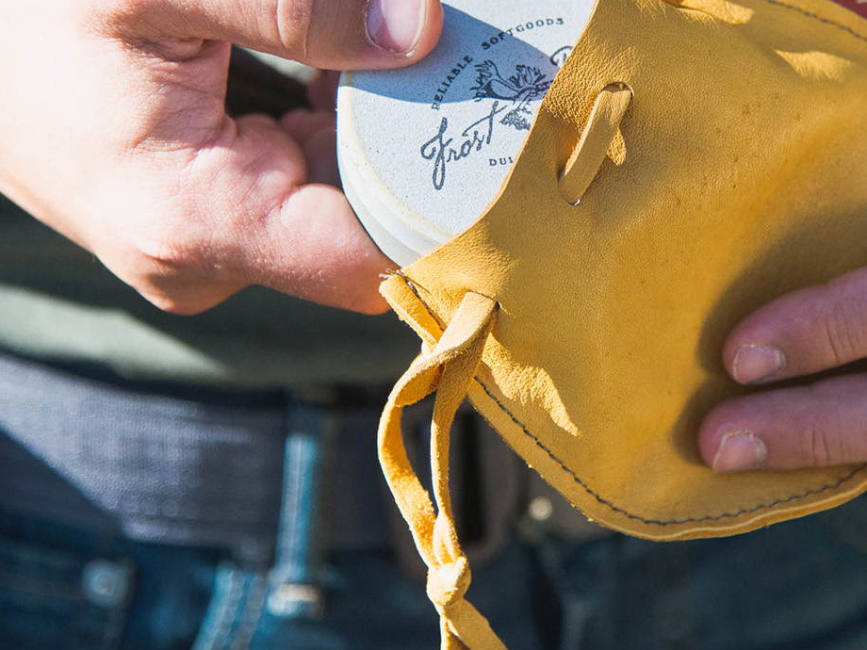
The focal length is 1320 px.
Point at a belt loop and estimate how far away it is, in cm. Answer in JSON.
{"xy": [302, 514], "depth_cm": 44.3}
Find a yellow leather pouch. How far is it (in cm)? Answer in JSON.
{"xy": [668, 248], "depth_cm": 33.5}
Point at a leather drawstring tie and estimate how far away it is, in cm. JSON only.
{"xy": [450, 393], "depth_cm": 31.1}
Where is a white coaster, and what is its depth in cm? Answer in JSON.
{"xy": [459, 97], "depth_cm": 34.1}
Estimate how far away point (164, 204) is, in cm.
33.3
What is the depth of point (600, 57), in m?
0.325
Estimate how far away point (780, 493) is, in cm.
37.0
